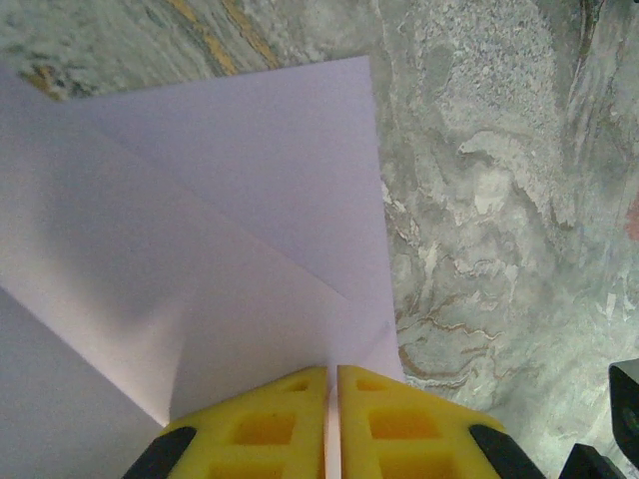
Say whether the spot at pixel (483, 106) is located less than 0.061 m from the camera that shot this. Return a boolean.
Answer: false
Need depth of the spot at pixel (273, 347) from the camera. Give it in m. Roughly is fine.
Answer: 0.08 m
